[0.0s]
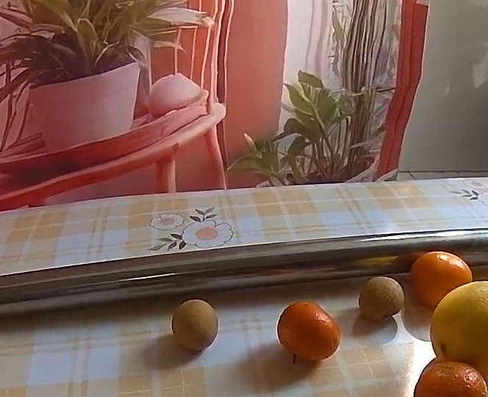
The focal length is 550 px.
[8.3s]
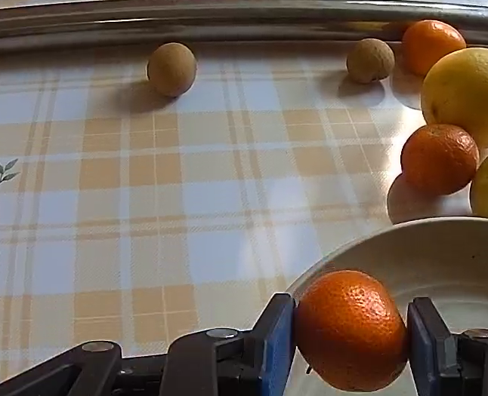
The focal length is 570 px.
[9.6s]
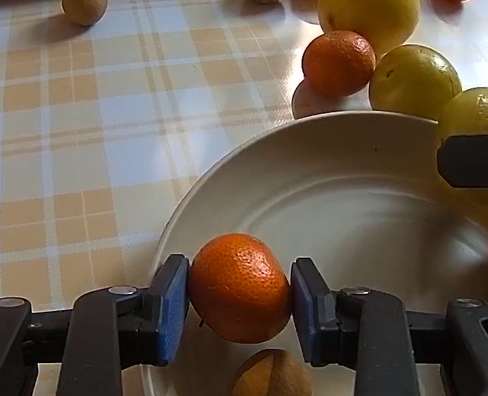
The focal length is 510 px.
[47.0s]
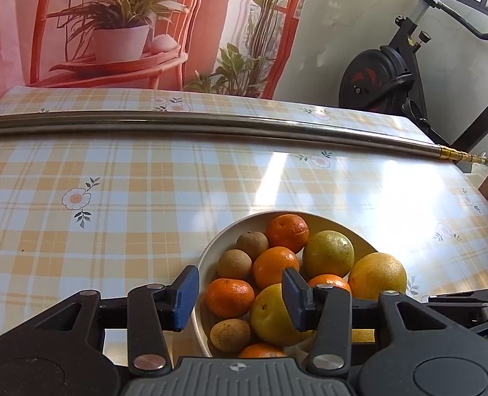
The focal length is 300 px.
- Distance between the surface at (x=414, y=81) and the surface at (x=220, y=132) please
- 108.4 centimetres
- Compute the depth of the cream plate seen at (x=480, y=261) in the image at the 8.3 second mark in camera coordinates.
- 22.4 centimetres
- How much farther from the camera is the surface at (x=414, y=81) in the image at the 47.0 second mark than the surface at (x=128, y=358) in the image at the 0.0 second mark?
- 76.8 centimetres
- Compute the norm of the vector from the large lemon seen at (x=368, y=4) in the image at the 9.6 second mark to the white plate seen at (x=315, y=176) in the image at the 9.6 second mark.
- 10.6 centimetres
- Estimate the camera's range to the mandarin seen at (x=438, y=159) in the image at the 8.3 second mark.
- 25.3 centimetres
